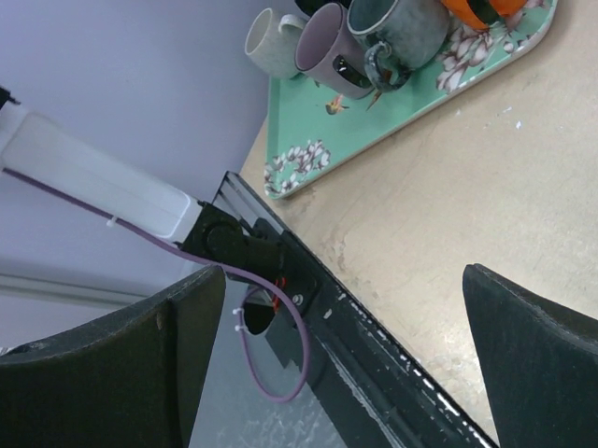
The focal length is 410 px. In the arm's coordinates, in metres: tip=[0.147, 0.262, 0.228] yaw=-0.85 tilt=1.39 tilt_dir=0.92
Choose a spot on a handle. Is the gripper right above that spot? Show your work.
Handle: pixel (379, 51)
Where the gripper would land: (569, 336)
Gap right in the image ≈ -0.094 m
Gap up in the image ≈ 0.285 m
Image right, in the arm's axes = (cos(yaw), sin(yaw)) = (cos(-0.85), sin(-0.85)) = (0.660, -0.751)
Image up, in the arm's axes = (-sin(yaw), cos(yaw)) = (0.751, 0.660)
Move = gap right · image right + gap up · image up = -0.094 · (0.660, -0.751) + 0.285 · (0.751, 0.660) = (0.152, 0.259) m
New position = tip + move = (0.147, 0.262) + (0.152, 0.259) = (0.299, 0.521) m
Length of the move = √(0.152² + 0.259²) = 0.300 m
Lined up (within 0.02 m)? 0.300 ≥ 0.02, so no
